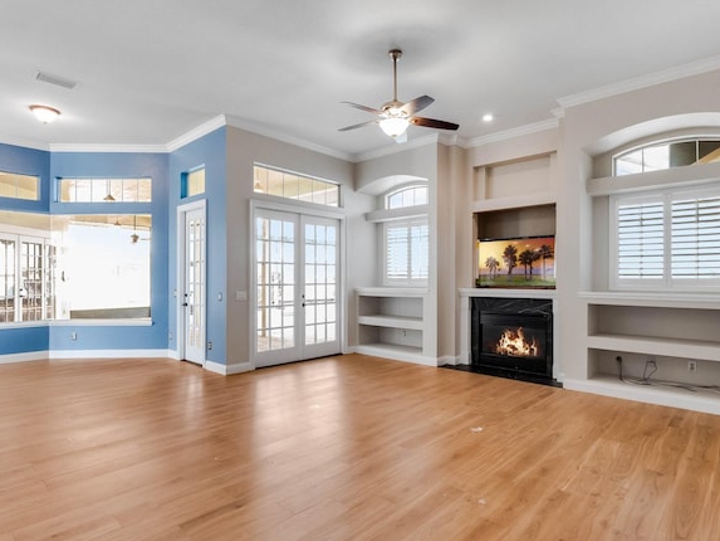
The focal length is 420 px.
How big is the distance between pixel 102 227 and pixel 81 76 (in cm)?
326

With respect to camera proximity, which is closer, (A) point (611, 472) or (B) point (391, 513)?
(B) point (391, 513)

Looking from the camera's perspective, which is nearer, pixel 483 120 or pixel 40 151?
pixel 483 120

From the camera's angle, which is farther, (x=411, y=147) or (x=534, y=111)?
(x=411, y=147)

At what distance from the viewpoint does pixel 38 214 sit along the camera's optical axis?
6.75 meters

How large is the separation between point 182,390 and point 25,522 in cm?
268

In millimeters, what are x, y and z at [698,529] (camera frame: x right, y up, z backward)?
(1798, -1376, -2241)

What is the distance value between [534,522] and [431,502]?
56cm

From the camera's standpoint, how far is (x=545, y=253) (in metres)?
5.82

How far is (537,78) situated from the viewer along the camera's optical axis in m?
4.57

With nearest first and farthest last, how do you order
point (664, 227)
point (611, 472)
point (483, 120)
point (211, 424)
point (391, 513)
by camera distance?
point (391, 513)
point (611, 472)
point (211, 424)
point (664, 227)
point (483, 120)

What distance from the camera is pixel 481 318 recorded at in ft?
20.5

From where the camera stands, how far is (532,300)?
223 inches

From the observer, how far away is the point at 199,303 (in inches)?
250

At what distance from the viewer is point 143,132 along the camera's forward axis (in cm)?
628

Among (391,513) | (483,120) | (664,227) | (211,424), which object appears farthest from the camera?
(483,120)

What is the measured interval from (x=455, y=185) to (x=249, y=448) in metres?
4.81

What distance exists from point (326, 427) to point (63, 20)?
160 inches

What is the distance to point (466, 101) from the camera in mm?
5154

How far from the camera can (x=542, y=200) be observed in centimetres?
575

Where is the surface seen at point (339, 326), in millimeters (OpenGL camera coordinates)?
(-349, -968, -7231)

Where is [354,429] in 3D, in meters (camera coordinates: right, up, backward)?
(-0.05, -1.39, -3.64)

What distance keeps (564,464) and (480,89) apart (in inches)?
154
